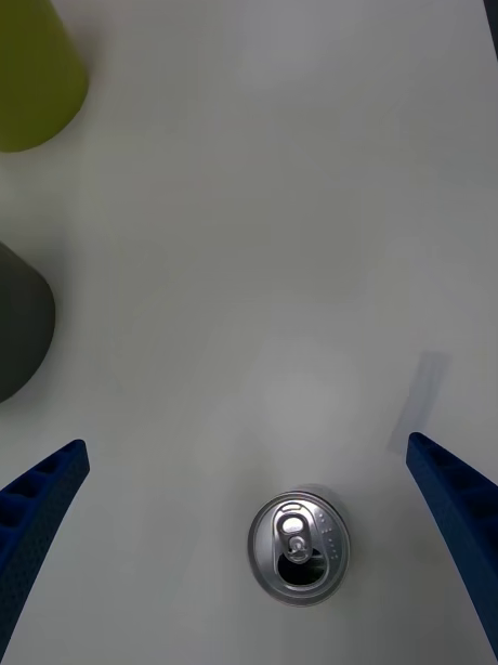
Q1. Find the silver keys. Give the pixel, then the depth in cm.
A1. I can't spot any silver keys.

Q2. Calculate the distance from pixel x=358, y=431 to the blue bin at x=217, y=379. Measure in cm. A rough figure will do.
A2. I can't spot any blue bin.

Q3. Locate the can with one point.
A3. x=299, y=546

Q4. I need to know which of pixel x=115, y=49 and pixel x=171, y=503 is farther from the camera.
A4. pixel x=115, y=49

